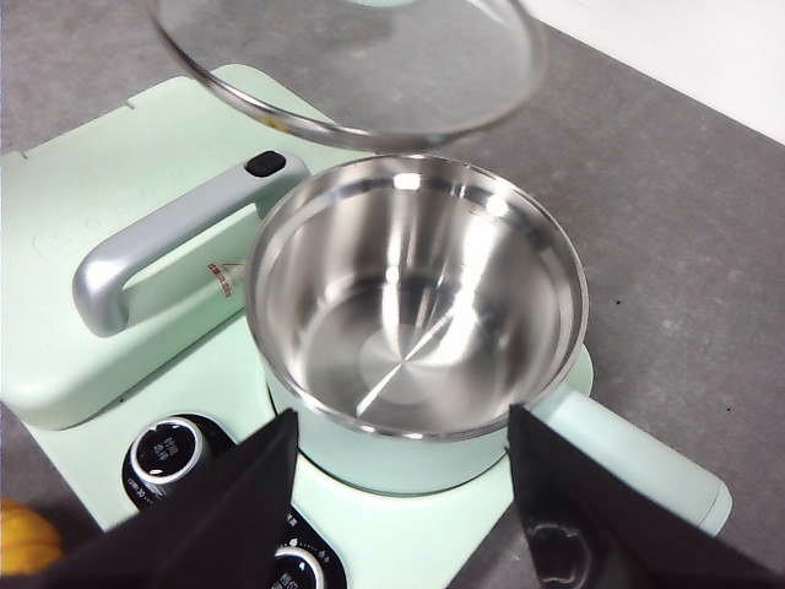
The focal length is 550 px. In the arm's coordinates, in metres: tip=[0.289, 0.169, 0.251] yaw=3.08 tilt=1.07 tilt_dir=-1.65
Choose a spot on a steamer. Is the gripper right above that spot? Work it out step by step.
Steamer: pixel (417, 308)
Where the gripper would land: below the picture
Gap right in the picture ≈ 0.014 m
Gap up in the picture ≈ 0.146 m
Picture right, in the arm's axes = (cos(yaw), sin(yaw)) = (cos(3.08), sin(3.08)) = (-0.998, 0.062)
Picture up, in the arm's axes = (-sin(yaw), cos(yaw)) = (-0.062, -0.998)
Move = gap right · picture right + gap up · picture up = 0.014 · (-0.998, 0.062) + 0.146 · (-0.062, -0.998) = (-0.023, -0.145) m
New position = tip + move = (0.289, 0.169) + (-0.023, -0.145) = (0.266, 0.024) m
Distance to move = √((-0.023)² + (-0.145)²) = 0.147 m
Lined up (within 0.02 m)? 0.147 ≥ 0.02, so no
